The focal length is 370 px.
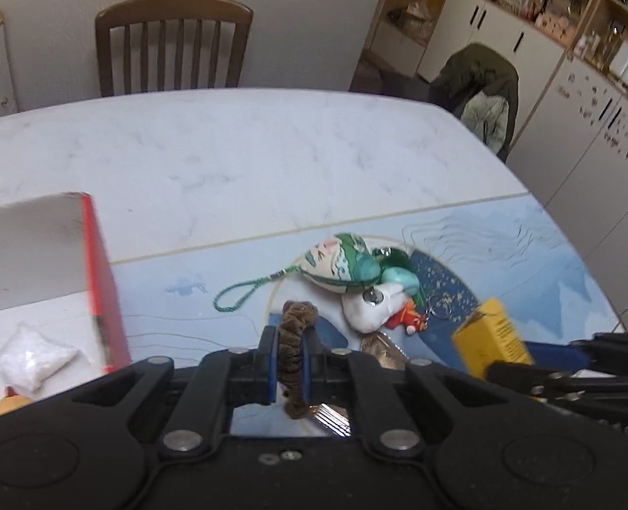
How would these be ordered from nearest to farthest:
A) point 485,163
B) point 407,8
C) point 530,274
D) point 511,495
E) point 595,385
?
point 511,495
point 595,385
point 530,274
point 485,163
point 407,8

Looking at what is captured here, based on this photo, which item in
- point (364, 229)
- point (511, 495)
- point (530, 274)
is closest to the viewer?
point (511, 495)

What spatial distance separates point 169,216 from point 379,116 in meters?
0.401

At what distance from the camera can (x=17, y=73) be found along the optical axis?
0.720 m

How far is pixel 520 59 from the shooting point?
169.5 cm

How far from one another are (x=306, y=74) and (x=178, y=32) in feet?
1.778

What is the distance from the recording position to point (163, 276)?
297mm

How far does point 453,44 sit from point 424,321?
2437 millimetres

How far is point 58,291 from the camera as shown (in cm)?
24.6

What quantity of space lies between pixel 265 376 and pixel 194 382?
0.080 feet

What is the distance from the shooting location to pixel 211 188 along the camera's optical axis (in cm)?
37.7

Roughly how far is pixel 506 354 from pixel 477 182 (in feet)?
1.334

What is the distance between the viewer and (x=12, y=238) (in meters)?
0.188

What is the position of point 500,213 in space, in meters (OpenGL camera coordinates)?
(0.283, 0.061, -0.503)

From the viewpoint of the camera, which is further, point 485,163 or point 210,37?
point 210,37

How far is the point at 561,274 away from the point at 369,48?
295.9 cm

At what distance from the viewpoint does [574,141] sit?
156.3cm

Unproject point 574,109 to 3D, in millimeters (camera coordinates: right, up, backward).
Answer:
(1423, 772, -1507)

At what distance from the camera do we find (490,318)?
215mm

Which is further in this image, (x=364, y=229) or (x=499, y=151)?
(x=499, y=151)

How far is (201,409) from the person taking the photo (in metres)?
0.069

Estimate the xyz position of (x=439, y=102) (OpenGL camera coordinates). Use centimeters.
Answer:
(60.5, 72.0, -158.0)

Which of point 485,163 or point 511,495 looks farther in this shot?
point 485,163
